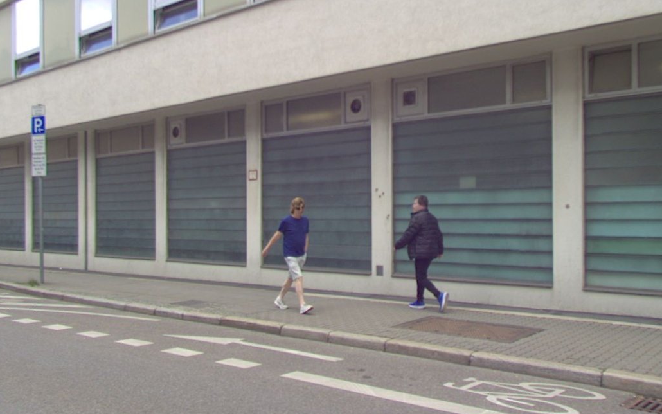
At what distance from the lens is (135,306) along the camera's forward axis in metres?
10.9

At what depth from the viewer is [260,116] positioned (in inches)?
530

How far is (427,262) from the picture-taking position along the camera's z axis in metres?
9.48

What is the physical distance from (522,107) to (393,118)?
7.87 ft

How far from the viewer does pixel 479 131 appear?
10.1m

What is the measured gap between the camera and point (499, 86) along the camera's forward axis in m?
9.94

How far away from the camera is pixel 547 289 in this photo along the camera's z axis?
9.35m

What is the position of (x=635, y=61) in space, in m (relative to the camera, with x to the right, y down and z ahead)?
(4.24, -1.97, 8.83)

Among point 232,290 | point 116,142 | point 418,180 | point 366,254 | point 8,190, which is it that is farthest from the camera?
point 8,190

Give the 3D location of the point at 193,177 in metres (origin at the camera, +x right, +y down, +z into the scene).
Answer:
(-3.17, -0.65, 14.91)

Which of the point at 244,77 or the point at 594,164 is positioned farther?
the point at 244,77

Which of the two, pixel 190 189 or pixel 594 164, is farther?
pixel 190 189

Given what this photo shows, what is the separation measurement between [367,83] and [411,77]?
945mm

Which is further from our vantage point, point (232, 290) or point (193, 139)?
point (193, 139)

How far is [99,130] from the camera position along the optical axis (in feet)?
58.2

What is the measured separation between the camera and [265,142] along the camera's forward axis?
44.3ft

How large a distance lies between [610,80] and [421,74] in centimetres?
315

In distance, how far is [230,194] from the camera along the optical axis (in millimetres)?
14241

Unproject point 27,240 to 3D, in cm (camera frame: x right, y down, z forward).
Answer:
(-960, 103, 2055)

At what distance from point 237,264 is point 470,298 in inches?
222

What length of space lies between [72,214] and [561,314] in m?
14.6

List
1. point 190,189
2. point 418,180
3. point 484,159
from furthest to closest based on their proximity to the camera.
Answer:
point 190,189
point 418,180
point 484,159

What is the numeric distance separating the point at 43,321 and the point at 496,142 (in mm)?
7598
